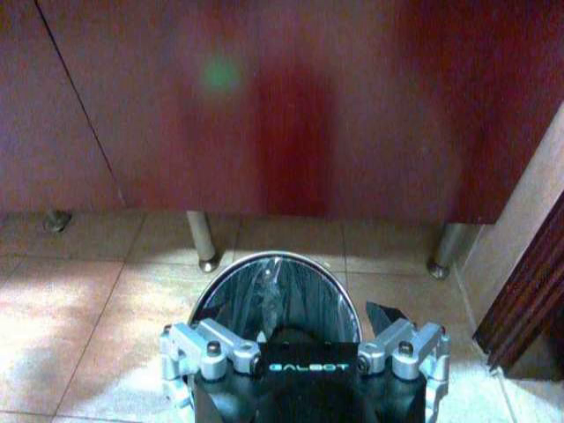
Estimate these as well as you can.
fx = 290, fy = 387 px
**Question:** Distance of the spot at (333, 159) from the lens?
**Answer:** 496 millimeters

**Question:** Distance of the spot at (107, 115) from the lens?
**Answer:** 486 millimeters

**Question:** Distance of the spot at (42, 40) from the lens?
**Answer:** 427 millimeters

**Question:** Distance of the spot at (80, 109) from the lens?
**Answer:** 484 millimeters

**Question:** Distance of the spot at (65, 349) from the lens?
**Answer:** 679 millimeters

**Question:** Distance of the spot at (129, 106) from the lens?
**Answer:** 471 millimeters

